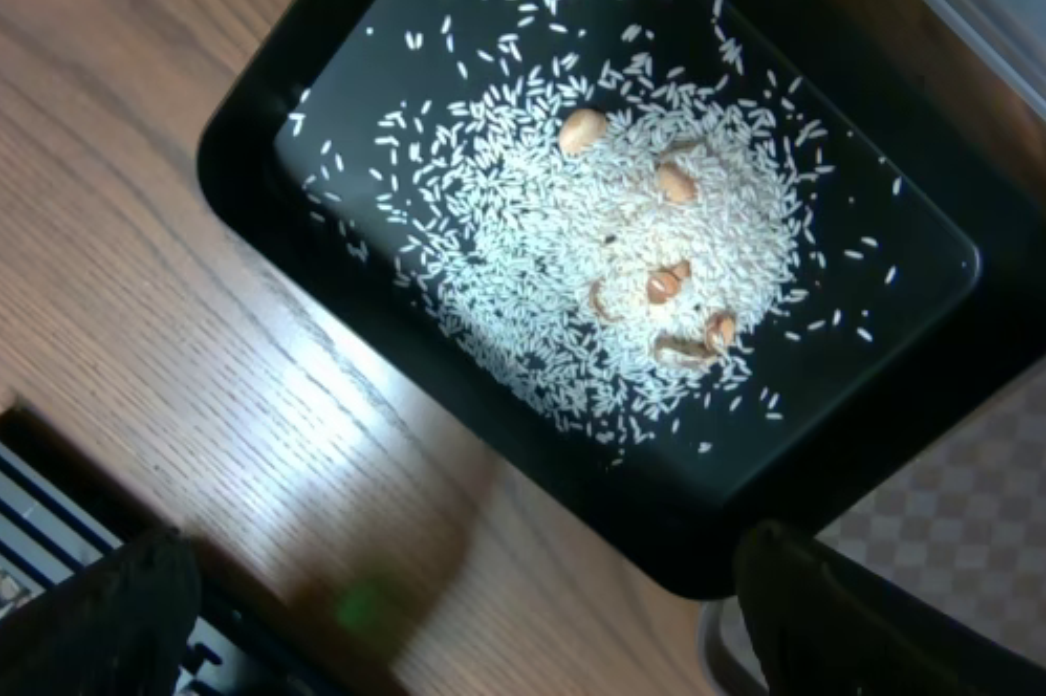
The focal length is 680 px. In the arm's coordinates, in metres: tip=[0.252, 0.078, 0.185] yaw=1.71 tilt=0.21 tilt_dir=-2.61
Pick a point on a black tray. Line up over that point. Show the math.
Black tray: at (988, 263)
Going straight down, the gripper lands at: (495, 280)
Offset right in the picture ~ 0.188 m
Offset up in the picture ~ 0.014 m
Picture right, in the arm's axes = (cos(yaw), sin(yaw)) = (cos(1.71), sin(1.71)) = (-0.139, 0.990)
Picture up, in the arm's axes = (-sin(yaw), cos(yaw)) = (-0.990, -0.139)
Move = offset right * picture right + offset up * picture up = 0.188 * (-0.139, 0.990) + 0.014 * (-0.990, -0.139) = (-0.040, 0.184) m
Target = tip + move = (0.252, 0.078) + (-0.040, 0.184) = (0.212, 0.262) m
Length of the move = sqrt((-0.040)**2 + 0.184**2) = 0.188 m
Lined up to begin with (within 0.02 m)? 0.188 >= 0.02, so no
